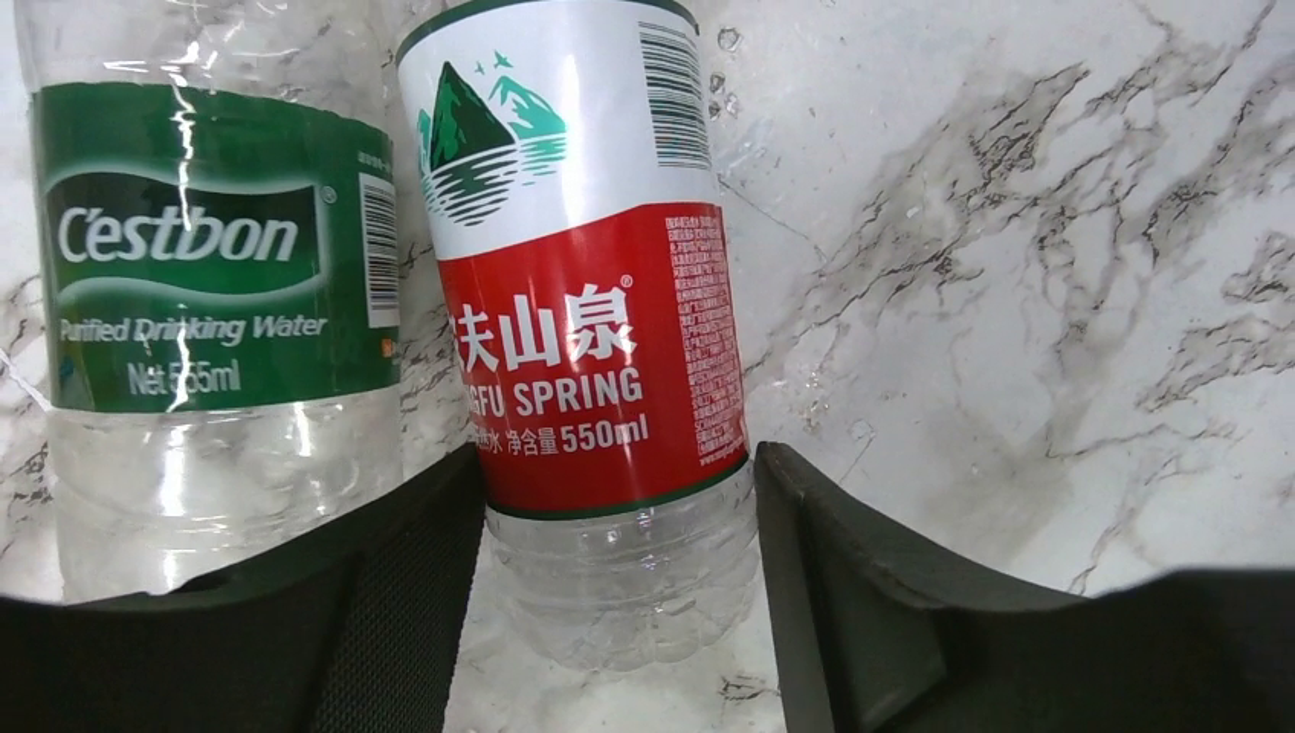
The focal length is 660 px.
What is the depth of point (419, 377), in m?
0.18
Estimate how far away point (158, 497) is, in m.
0.12
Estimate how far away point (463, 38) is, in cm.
11.1
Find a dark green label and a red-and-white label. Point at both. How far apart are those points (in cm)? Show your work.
Dark green label: at (217, 194), depth ≈ 11.1 cm
Red-and-white label: at (559, 125), depth ≈ 11.2 cm
Difference across the image ≈ 5.9 cm
Depth difference = 11.2 - 11.1 = 0.1 cm
Distance = sqrt(difference across the image^2 + depth difference^2) = sqrt(5.9^2 + 0.1^2) = 5.9 cm
